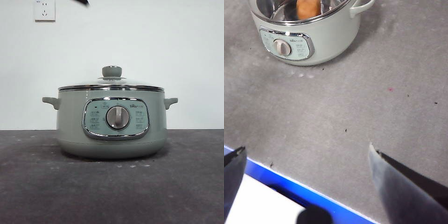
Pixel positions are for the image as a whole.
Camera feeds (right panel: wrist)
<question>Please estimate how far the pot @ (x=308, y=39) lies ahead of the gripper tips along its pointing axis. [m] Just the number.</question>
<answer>0.319</answer>
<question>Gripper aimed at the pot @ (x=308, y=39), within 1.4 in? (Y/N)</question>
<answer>N</answer>
